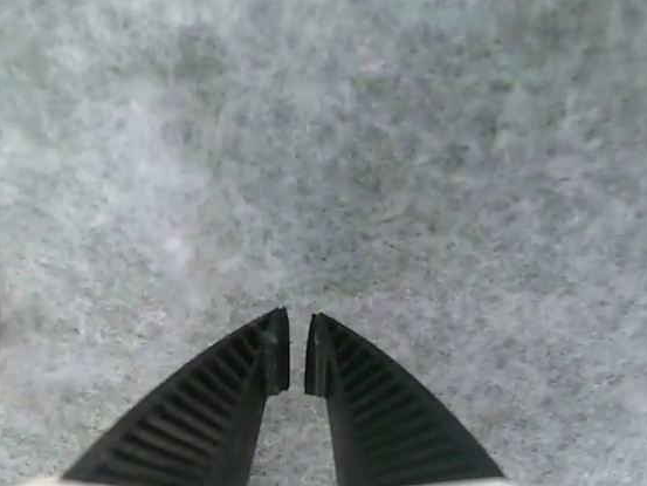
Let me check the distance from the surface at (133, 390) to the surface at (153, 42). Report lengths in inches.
3.8

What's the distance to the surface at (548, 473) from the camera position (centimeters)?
16.2

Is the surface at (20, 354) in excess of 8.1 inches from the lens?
Nope

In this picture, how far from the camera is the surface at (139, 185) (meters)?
0.127

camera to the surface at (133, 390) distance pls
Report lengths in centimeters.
15.3

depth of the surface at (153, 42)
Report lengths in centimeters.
11.4

